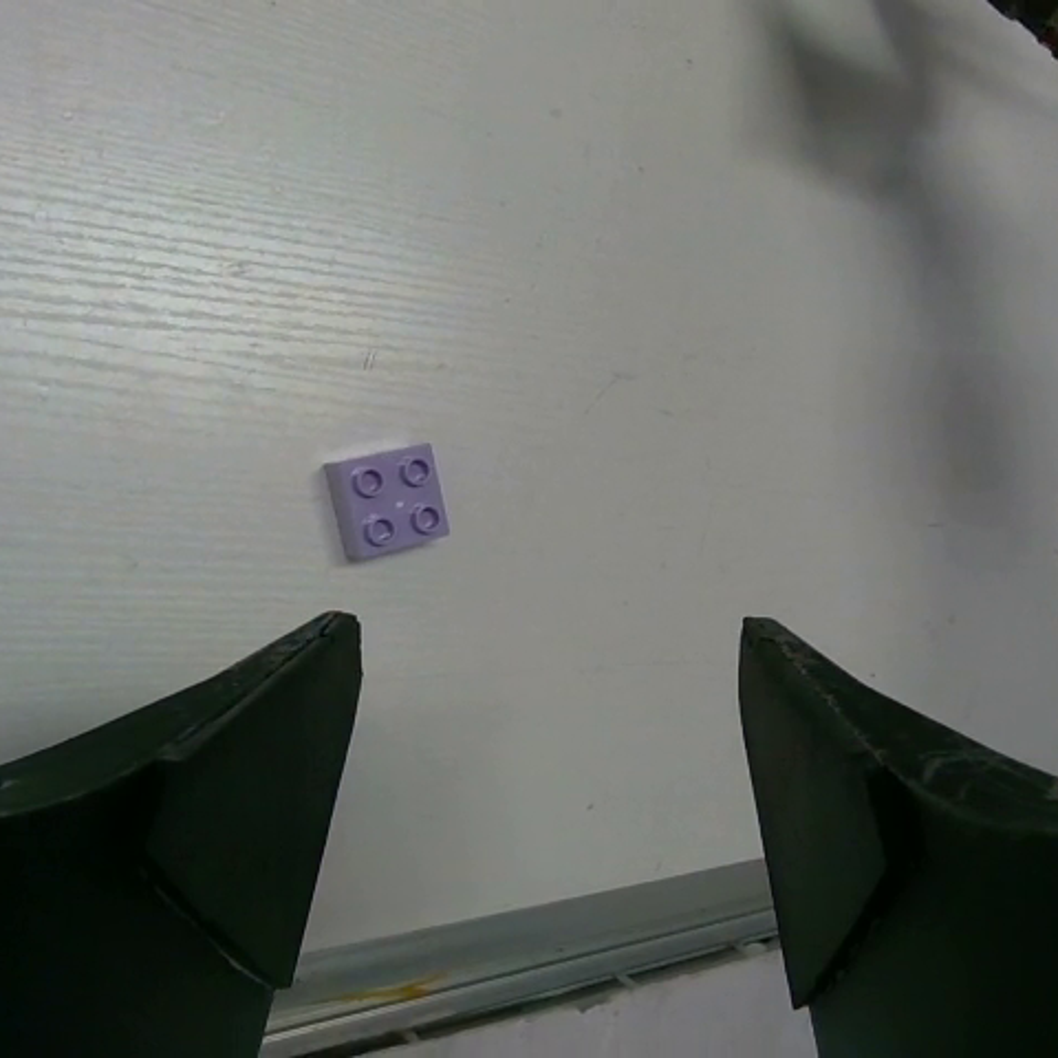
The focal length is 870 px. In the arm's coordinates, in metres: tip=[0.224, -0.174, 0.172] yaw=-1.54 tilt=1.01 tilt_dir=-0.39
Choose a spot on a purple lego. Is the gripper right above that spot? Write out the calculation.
Purple lego: at (389, 508)
Spot straight below the gripper: (299, 585)
Offset right in the picture: about 0.024 m
Offset up in the picture: about 0.025 m
Picture right, in the arm's axes = (cos(yaw), sin(yaw)) = (cos(-1.54), sin(-1.54)) = (0.031, -1.000)
Picture up, in the arm's axes = (-sin(yaw), cos(yaw)) = (1.000, 0.031)
Move = offset right * picture right + offset up * picture up = 0.024 * (0.031, -1.000) + 0.025 * (1.000, 0.031) = (0.026, -0.023) m
Goal = tip + move = (0.224, -0.174) + (0.026, -0.023) = (0.250, -0.197) m
Distance to move = sqrt(0.026^2 + (-0.023)^2) = 0.035 m
Lined up (within 0.02 m)? 0.035 >= 0.02, so no
